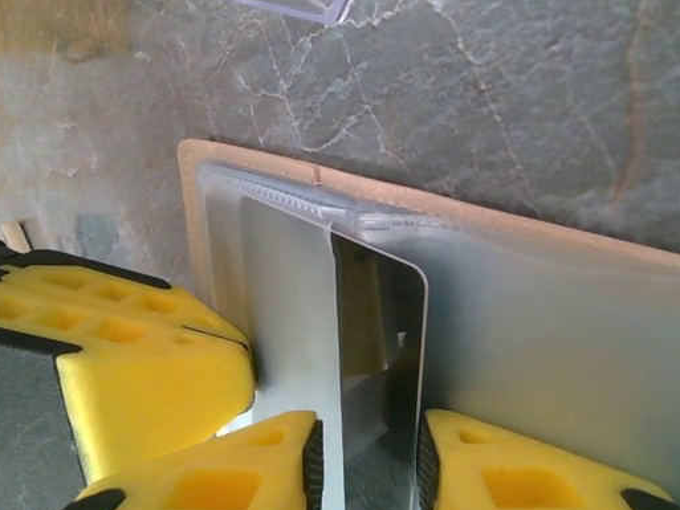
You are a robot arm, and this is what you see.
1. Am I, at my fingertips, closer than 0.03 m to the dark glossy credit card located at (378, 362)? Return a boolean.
True
